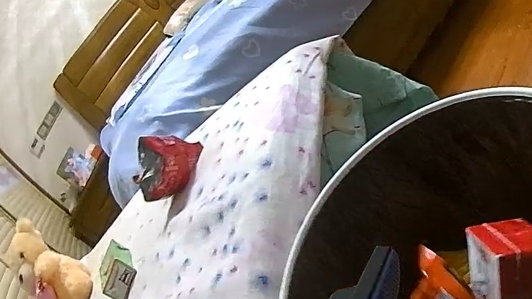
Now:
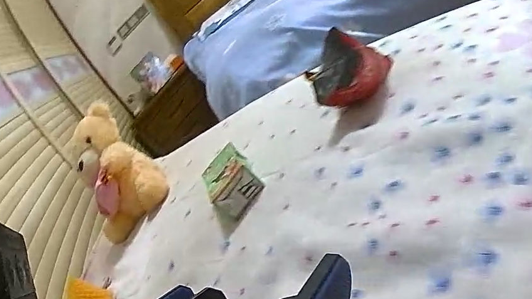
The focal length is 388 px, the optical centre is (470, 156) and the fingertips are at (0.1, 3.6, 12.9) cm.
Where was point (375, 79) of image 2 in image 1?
[183, 170]
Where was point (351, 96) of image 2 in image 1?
[167, 189]
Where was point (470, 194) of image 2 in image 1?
[213, 264]
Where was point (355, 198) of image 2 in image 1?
[169, 275]
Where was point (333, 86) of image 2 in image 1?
[153, 184]
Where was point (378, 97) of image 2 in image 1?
[189, 183]
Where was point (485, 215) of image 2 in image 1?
[213, 282]
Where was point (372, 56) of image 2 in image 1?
[175, 151]
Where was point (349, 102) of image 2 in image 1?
[171, 192]
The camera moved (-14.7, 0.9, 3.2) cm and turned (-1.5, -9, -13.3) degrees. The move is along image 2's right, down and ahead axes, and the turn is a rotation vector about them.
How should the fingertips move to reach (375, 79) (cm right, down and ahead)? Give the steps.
Match in image 1: (183, 170)
Lens distortion: too large to triangulate
Depth ≈ 31.3 cm
Right of the camera ≈ -7.9 cm
Down from the camera ≈ -6.5 cm
Offset = (right, down, depth) - fingertips = (-7.9, -6.5, 31.3) - (0.1, 3.6, 12.9) = (-8.0, -10.1, 18.4) cm
If I closed now, would that point be between the fingertips? no
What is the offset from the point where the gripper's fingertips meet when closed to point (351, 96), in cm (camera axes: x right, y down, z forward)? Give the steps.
Match in image 1: (167, 189)
Lens distortion: too large to triangulate
Depth ≈ 30.0 cm
Right of the camera ≈ -9.6 cm
Down from the camera ≈ -4.9 cm
Offset = (right, down, depth) - fingertips = (-9.6, -4.9, 30.0) - (0.1, 3.6, 12.9) = (-9.7, -8.5, 17.1) cm
If I closed now, would that point be between the fingertips? no
